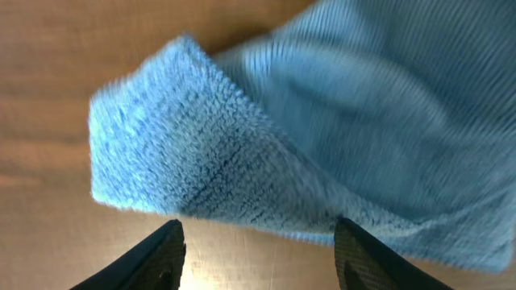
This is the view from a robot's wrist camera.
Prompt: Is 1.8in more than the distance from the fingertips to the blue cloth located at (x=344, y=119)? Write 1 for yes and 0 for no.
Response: 0

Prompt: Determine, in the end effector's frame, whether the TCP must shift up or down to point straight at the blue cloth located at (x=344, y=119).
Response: up

